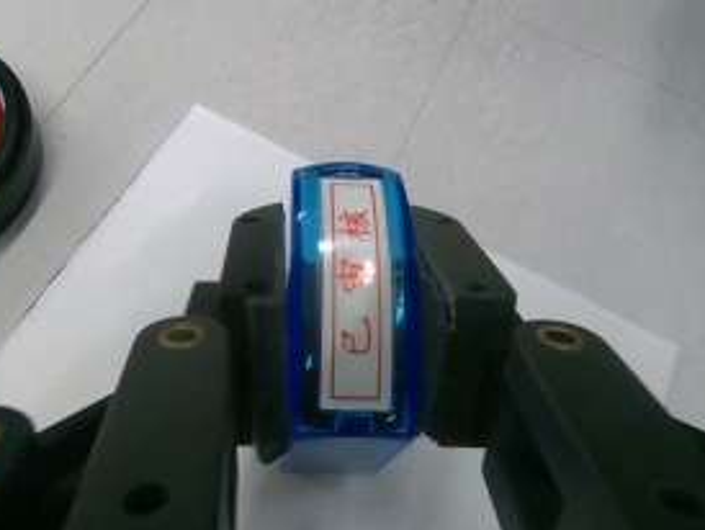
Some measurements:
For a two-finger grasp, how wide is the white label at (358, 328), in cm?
About 1.1 centimetres.

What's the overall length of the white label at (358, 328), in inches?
Roughly 1.6 inches.

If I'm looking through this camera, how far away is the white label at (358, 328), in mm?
Somewhere near 94 millimetres.

